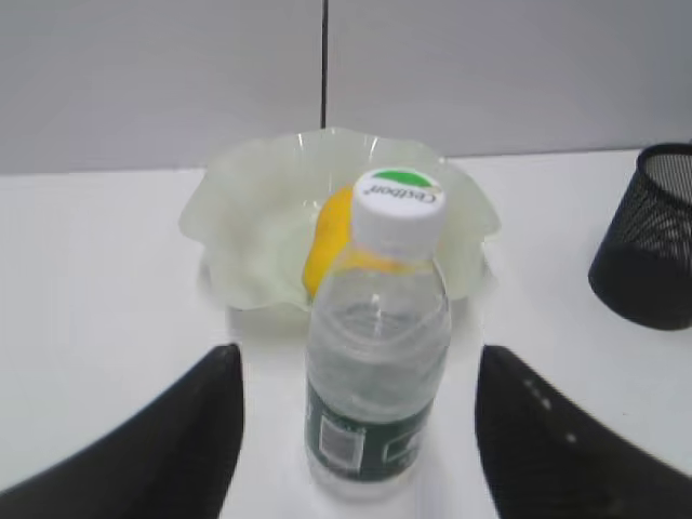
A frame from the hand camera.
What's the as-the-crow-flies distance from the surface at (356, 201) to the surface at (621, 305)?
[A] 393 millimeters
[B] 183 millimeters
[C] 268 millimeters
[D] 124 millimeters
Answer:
C
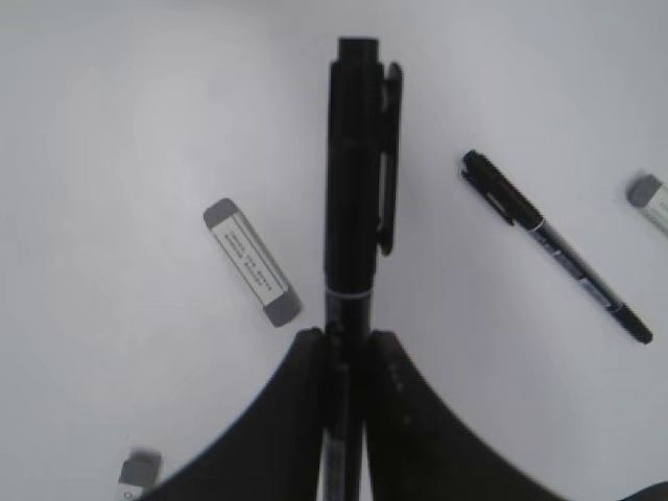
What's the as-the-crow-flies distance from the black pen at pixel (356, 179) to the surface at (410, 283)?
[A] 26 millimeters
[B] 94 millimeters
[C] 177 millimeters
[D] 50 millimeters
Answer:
C
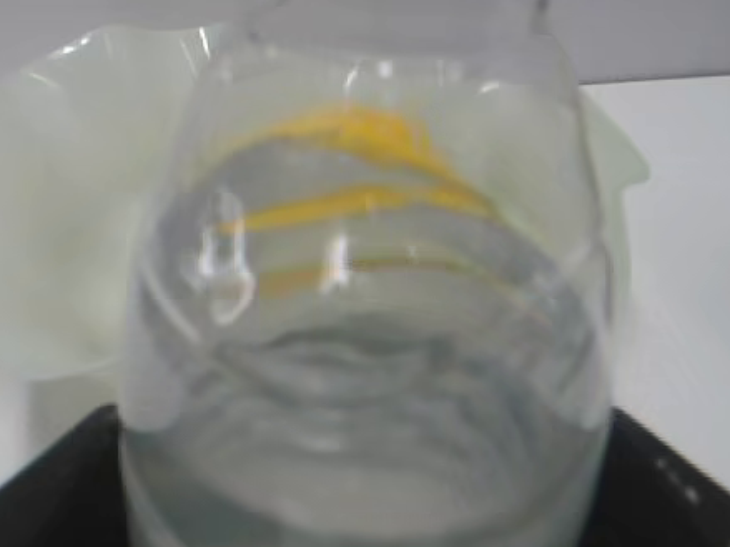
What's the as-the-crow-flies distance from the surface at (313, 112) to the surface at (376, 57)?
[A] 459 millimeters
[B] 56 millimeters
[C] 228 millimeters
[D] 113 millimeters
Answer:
B
